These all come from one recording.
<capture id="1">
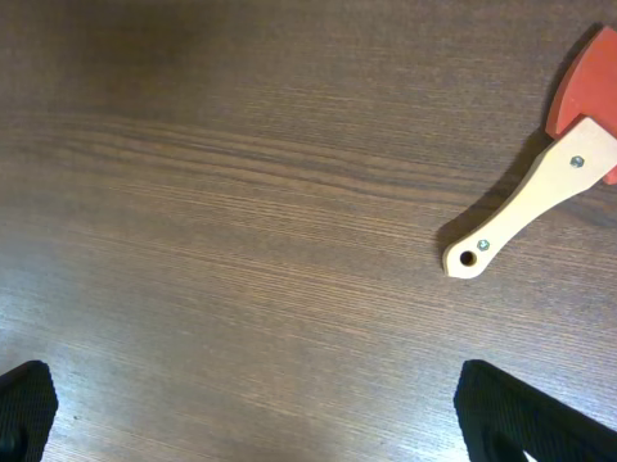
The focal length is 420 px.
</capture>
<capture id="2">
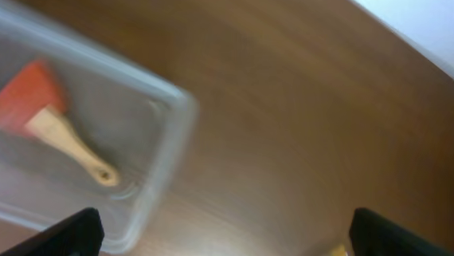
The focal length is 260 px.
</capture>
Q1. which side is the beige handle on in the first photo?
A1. Right.

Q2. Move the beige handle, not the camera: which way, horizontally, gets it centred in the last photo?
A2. Right.

